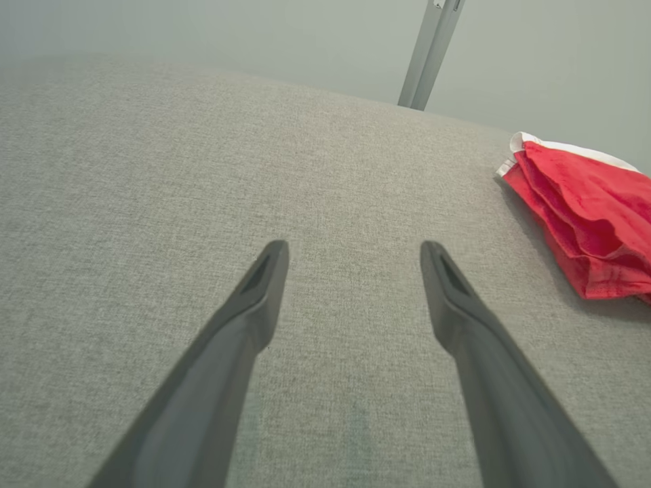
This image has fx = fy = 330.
> What's the distance from my viewpoint to the shorts at x=616, y=223?
19.3 centimetres.
> Tell me: the surface at x=110, y=293 or the surface at x=471, y=259, which is nearer the camera?
The surface at x=110, y=293.
> Depth reading at the surface at x=33, y=163?
20.6 centimetres.
> What distance separates the surface at x=310, y=449 from the surface at x=135, y=291?
10.8 centimetres.
> i need the depth for the surface at x=332, y=73
68.7 centimetres.
> How far is the surface at x=310, y=449 from where the picture was taken?
13.5 centimetres.
